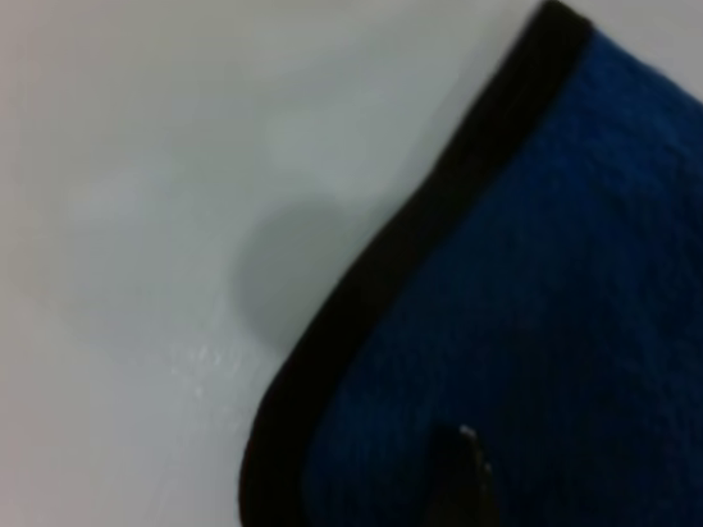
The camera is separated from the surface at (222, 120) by 128 mm.
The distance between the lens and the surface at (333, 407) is 124 mm.
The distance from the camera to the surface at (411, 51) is 133 mm.
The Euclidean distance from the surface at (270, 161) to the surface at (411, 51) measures 31 mm.
